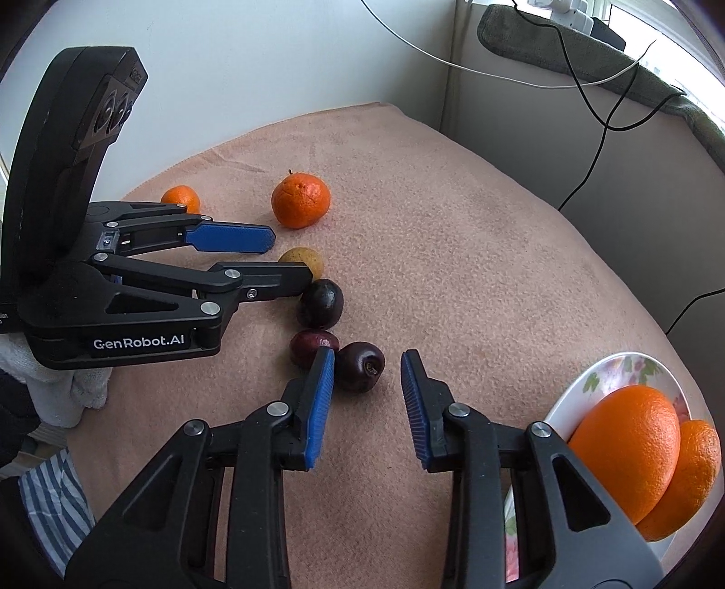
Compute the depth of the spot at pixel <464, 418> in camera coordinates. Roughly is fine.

~7 cm

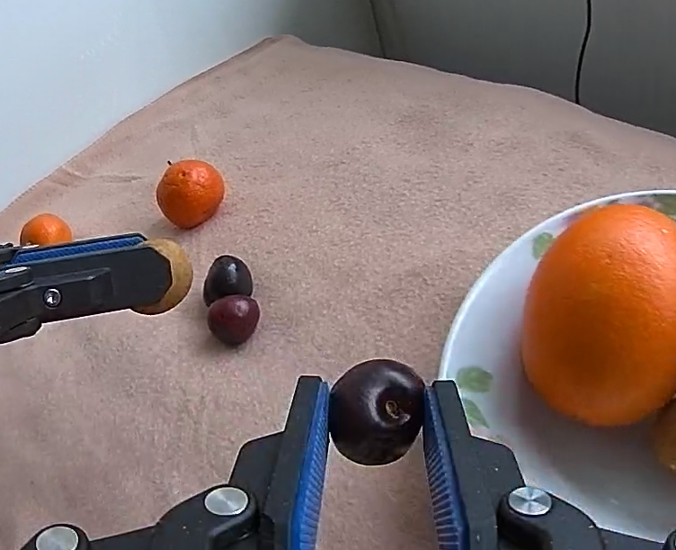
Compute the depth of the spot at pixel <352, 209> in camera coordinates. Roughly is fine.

~30 cm

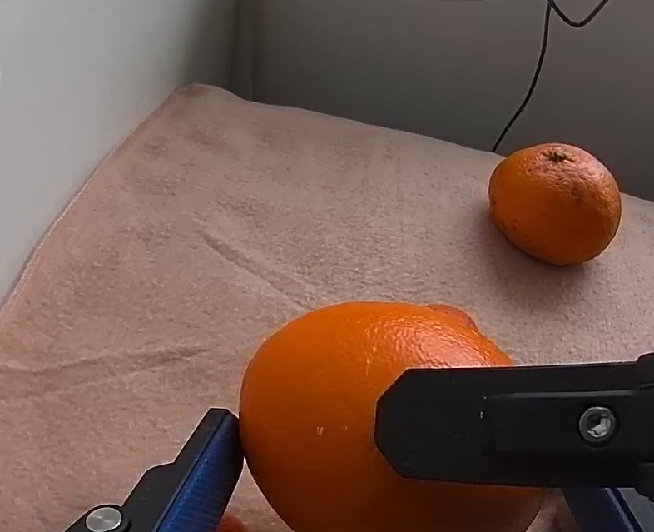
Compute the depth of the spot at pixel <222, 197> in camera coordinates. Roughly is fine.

~26 cm

